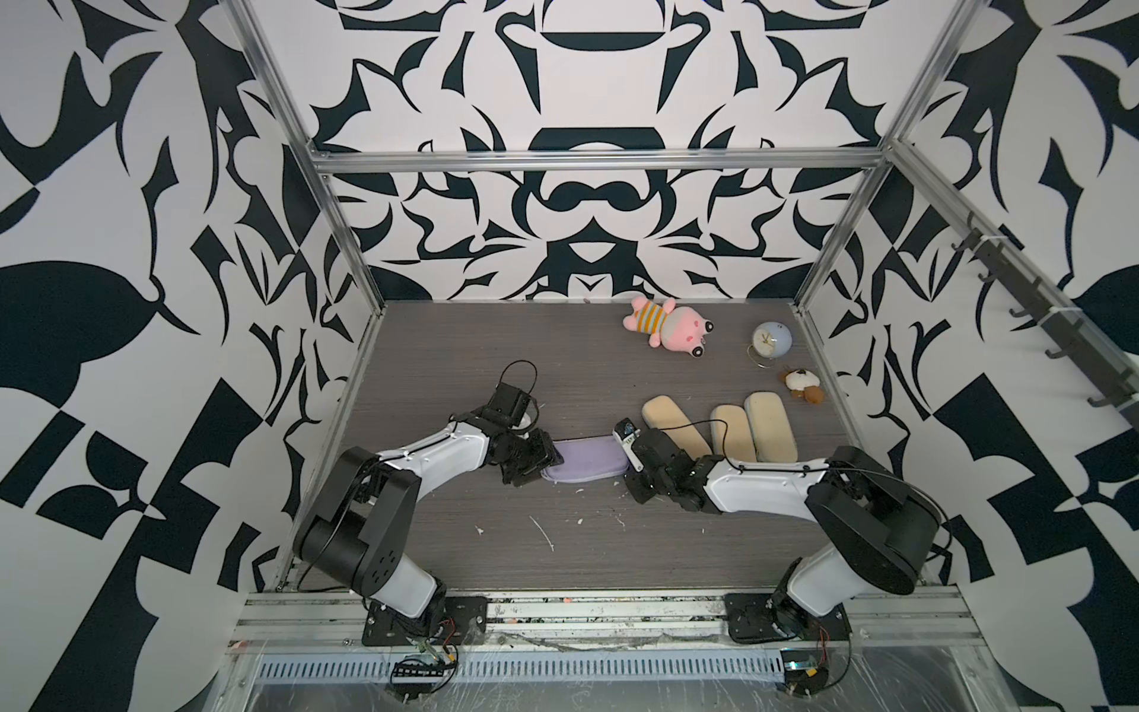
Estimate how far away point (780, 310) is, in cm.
123.7
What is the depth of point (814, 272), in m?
1.175
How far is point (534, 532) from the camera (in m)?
0.853
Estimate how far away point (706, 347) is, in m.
1.110
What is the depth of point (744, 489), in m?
0.585
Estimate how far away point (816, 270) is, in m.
1.168
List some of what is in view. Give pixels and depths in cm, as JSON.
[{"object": "blue alarm clock", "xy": [772, 339], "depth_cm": 104.5}, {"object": "pink plush toy", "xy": [682, 329], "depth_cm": 109.1}, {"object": "brown white plush toy", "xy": [802, 384], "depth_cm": 103.5}]
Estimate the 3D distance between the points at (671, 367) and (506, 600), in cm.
62.1
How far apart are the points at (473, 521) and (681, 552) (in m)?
0.392
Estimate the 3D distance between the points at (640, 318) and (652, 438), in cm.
46.1
